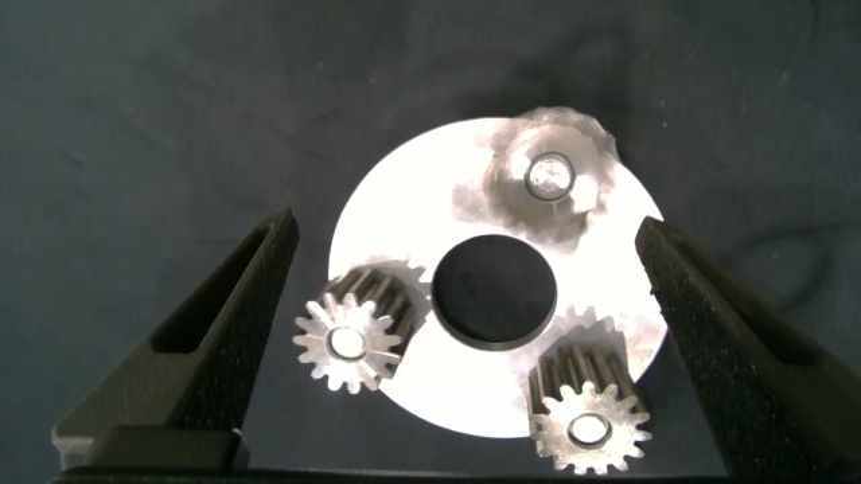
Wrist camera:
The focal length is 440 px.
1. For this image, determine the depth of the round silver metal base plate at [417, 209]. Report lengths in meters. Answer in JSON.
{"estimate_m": 0.170}
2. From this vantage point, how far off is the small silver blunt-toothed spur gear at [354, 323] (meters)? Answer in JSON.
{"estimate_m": 0.154}
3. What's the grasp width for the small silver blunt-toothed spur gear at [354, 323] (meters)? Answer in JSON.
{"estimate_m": 0.038}
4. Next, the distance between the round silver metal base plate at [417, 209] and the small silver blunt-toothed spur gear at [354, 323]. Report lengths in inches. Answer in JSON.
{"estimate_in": 2.0}
